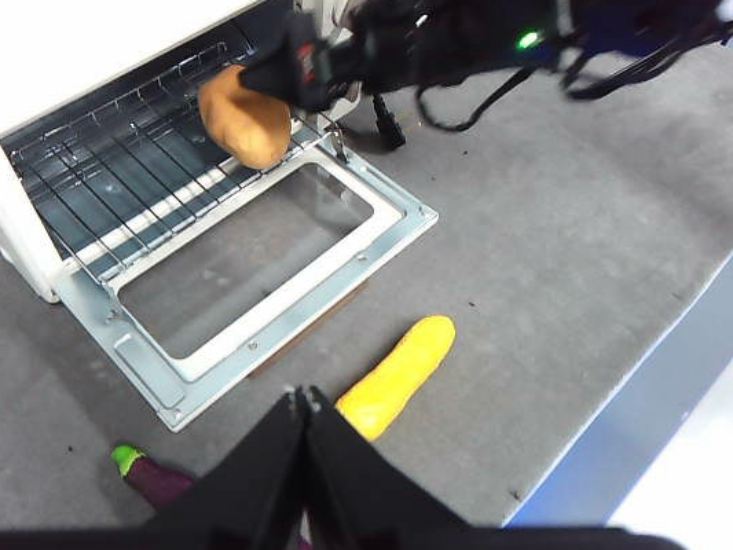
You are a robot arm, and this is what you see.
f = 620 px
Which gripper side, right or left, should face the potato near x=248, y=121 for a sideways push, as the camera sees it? left
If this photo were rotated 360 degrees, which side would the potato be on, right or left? left
